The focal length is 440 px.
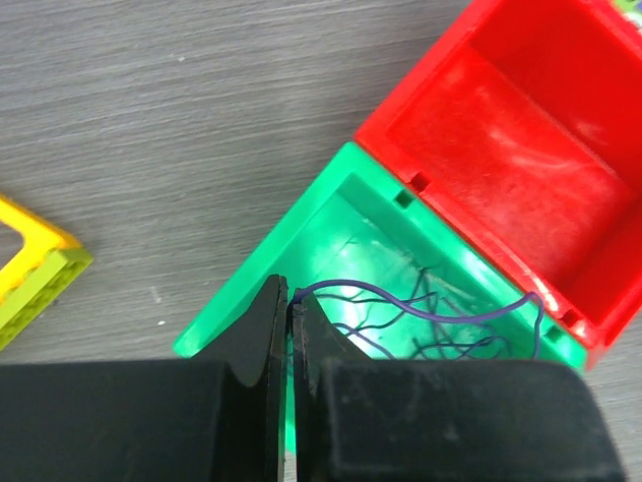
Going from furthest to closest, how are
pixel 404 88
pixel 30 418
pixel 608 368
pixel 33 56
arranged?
pixel 608 368 → pixel 33 56 → pixel 404 88 → pixel 30 418

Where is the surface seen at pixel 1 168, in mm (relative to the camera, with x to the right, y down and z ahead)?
(-197, -45, 258)

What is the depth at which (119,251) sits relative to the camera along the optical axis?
0.863ft

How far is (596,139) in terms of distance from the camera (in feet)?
0.858

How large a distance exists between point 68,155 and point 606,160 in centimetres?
32.7

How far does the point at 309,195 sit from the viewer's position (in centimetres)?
19.0

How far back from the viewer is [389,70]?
26.9 cm

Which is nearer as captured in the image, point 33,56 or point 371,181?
point 371,181

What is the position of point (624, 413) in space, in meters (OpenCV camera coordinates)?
(0.189, 0.107, 0.281)

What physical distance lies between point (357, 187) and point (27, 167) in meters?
0.204

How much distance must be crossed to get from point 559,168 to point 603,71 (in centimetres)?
6.9

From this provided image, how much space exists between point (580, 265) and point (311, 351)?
247 millimetres

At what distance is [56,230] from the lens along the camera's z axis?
0.822 feet

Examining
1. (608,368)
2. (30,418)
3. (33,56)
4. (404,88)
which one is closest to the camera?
(30,418)

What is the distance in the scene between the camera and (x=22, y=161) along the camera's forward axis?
0.850ft

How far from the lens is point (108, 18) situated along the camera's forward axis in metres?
0.260

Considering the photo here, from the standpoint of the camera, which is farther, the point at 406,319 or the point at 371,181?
the point at 406,319

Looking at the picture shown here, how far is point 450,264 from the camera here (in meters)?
0.202

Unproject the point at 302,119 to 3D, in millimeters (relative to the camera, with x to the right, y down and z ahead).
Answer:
(-12, -74, 267)

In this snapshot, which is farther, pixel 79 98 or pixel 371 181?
pixel 79 98

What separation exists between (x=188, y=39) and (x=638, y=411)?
0.361m

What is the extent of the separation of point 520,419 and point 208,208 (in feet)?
0.817

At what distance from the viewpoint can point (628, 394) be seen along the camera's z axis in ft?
0.921
